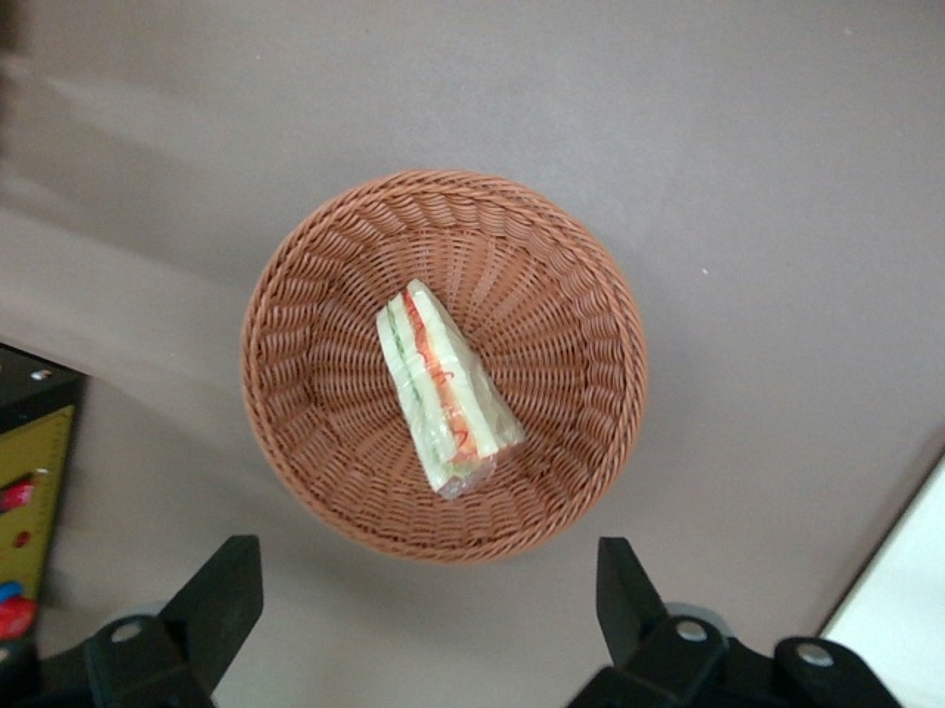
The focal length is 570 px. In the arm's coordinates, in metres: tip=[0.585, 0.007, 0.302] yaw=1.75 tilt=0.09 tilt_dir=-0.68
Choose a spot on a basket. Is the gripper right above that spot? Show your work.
Basket: pixel (533, 291)
Going straight down, the gripper lands at: (482, 349)
Gap right in the image ≈ 0.038 m
Gap up in the image ≈ 0.043 m
Image right, in the arm's axes = (cos(yaw), sin(yaw)) = (cos(1.75), sin(1.75)) = (-0.178, 0.984)
Image up, in the arm's axes = (-sin(yaw), cos(yaw)) = (-0.984, -0.178)
Move = gap right · image right + gap up · image up = 0.038 · (-0.178, 0.984) + 0.043 · (-0.984, -0.178) = (-0.049, 0.030) m
New position = tip + move = (0.585, 0.007) + (-0.049, 0.030) = (0.536, 0.037) m
Length of the move = √((-0.049)² + 0.030²) = 0.057 m
Lined up (within 0.02 m)? 0.057 ≥ 0.02, so no
